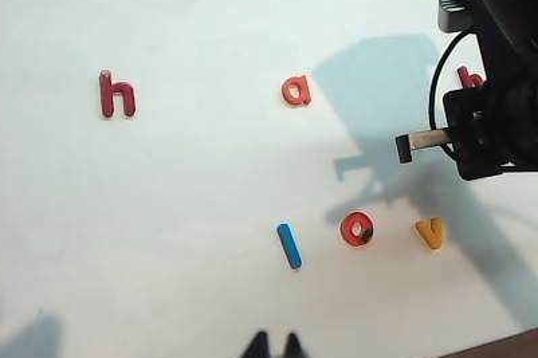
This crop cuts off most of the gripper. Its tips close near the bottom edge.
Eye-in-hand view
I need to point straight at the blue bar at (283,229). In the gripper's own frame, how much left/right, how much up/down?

2.9 centimetres to the left; 19.8 centimetres down

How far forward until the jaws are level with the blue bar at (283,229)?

About 26.5 centimetres

